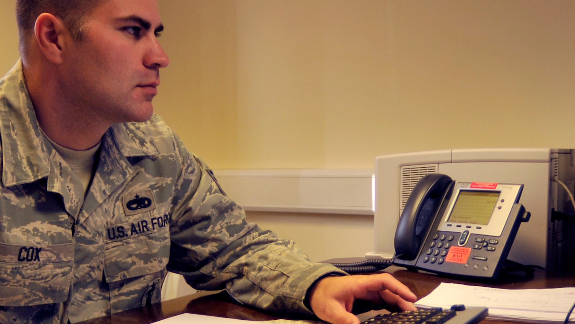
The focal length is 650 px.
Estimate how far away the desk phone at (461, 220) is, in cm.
138.4
